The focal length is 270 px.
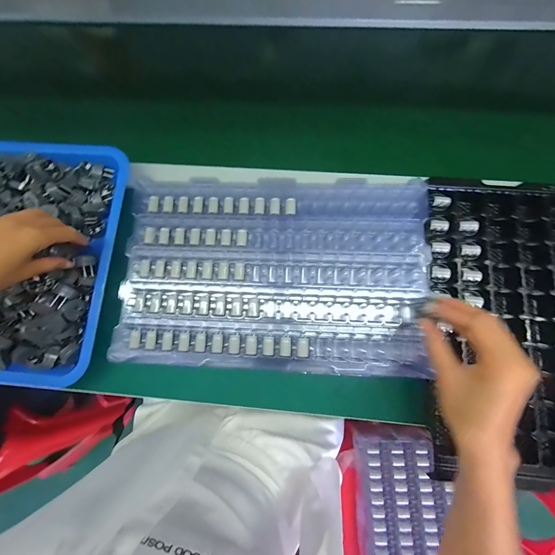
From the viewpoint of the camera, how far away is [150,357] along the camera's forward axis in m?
0.32

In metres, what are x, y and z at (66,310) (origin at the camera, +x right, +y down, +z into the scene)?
(-0.262, 0.041, 0.336)

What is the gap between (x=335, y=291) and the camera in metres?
0.33

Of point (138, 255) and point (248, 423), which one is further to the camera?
point (248, 423)

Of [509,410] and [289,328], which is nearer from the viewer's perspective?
[509,410]

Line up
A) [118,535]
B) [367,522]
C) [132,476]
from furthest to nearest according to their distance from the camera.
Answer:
[367,522] > [132,476] > [118,535]

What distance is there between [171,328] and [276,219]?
7.23 inches

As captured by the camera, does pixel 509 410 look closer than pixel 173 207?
Yes

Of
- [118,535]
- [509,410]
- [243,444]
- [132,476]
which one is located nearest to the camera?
[118,535]

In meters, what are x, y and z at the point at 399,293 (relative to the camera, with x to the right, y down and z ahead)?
(0.142, 0.018, 0.315)

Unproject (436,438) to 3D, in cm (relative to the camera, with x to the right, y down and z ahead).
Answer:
(17.9, 18.1, 30.6)

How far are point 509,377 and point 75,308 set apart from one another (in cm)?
46.1

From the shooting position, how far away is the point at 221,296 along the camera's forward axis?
326mm

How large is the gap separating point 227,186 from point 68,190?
0.760 feet

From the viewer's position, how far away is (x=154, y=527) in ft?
0.65

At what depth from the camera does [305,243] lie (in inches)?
13.29

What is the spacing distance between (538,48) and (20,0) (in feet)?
4.80

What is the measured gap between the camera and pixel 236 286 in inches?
12.89

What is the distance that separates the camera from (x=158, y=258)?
340 mm

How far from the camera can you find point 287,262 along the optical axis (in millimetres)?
333

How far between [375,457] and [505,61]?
122.7 centimetres

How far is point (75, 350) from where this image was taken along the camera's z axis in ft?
1.13

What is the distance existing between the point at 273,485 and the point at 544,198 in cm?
52.9
